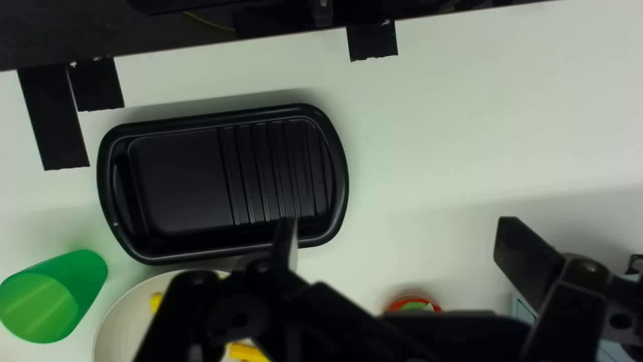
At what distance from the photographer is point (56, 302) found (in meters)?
0.404

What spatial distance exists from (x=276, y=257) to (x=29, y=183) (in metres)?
0.416

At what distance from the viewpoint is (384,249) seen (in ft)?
1.428

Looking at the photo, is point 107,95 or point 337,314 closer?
point 337,314

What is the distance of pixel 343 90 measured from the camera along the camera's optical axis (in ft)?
1.284

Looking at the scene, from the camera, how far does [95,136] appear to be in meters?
0.396

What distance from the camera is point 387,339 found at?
7.7cm

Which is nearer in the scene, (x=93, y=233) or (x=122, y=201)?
(x=122, y=201)

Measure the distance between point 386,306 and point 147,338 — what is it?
402 millimetres

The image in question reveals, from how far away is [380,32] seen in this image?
0.379 meters

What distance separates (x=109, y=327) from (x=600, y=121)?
60.1 cm

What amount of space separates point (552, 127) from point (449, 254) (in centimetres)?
18.1

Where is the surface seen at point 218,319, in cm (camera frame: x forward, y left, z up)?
(10.9, 3.1, -4.1)

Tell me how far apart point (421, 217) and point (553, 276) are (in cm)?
31.2

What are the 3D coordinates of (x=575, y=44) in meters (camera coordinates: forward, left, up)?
(0.386, -0.264, 0.144)

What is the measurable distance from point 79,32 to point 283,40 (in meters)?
0.899

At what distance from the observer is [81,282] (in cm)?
37.0

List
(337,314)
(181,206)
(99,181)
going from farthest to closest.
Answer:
(181,206), (99,181), (337,314)

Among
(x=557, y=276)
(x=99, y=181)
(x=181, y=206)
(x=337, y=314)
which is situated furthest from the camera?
(x=181, y=206)

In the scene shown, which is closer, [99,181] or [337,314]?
[337,314]

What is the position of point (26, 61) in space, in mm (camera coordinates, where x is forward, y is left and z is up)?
(1001, 805, 329)

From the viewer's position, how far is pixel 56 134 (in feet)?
1.293

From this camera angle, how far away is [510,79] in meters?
0.393
